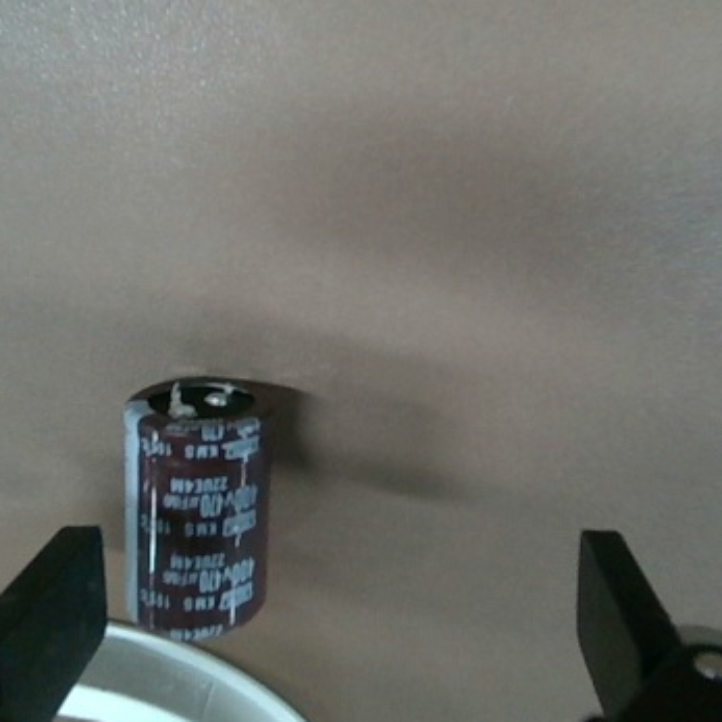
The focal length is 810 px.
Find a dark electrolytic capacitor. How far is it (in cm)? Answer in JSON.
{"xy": [198, 431], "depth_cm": 15.4}
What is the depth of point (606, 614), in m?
0.13
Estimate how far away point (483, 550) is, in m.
0.19
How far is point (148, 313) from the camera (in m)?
0.18
